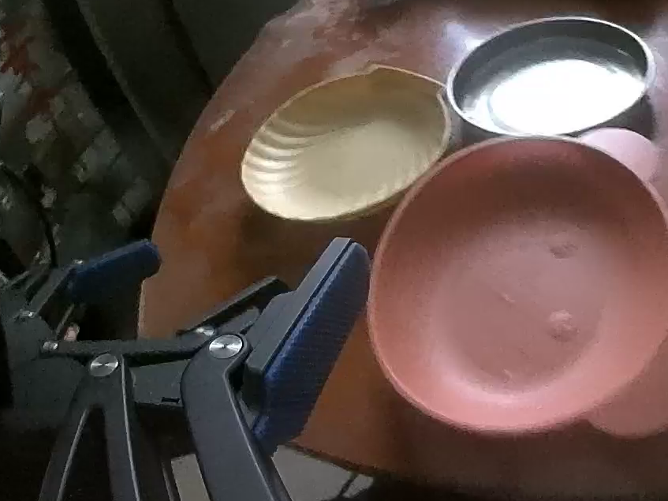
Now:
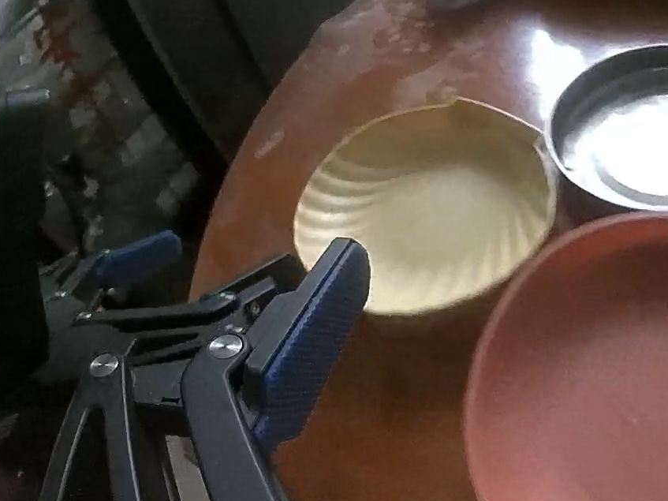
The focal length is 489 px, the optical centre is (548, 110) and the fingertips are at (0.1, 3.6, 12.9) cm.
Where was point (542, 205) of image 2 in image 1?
[440, 139]
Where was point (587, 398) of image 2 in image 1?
[470, 284]
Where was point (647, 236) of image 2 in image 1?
[521, 152]
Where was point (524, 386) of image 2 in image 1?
[417, 274]
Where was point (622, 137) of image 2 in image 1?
[515, 90]
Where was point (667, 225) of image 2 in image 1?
[538, 143]
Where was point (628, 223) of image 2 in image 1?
[505, 143]
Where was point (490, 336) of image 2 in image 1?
[389, 234]
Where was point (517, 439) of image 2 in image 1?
[412, 317]
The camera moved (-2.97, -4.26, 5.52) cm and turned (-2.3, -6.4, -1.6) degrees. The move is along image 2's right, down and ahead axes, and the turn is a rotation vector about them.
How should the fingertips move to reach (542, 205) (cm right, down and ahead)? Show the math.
Match in image 1: (440, 139)
Lens distortion: small
Corrected for the turn = (440, 139) rotated by (2.3, 6.4, 1.6) degrees = (496, 117)
Parallax in y = 117 − 205 = -88 px
Pixels from centre = 117 − 110 = 7 px
Depth = (focal length × move down − pixels from centre × move ahead) ÷ parallax = (489 × (-4.26) − 7 × 5.52) ÷ (-88) = (-2083.14 − 38.64) ÷ (-88) = -2121.78 ÷ (-88) = 24.1 cm
Right of the camera = (x − centre x) × depth ÷ focal length = (542 − 548) × 24.1 ÷ 489 = -0.3 cm
Down from the camera = (y − centre y) × depth ÷ focal length = (205 − 110) × 24.1 ÷ 489 = 4.7 cm
From the fingertips = (right, down, depth) − fingertips = (-0.3, 4.7, 24.1) − (0.1, 3.6, 12.9) = (-0.4, 1.1, 11.2) cm
Is that point where the fingertips would close? no
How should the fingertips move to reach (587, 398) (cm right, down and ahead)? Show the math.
Match in image 1: (470, 284)
Lens distortion: too large to triangulate
Depth by eye ≈ 17.0 cm
Right of the camera ≈ 1.6 cm
Down from the camera ≈ 11.5 cm
From the fingertips = (right, down, depth) − fingertips = (1.6, 11.5, 17.0) − (0.1, 3.6, 12.9) = (1.5, 7.9, 4.1) cm
Is that point where the fingertips would close? no
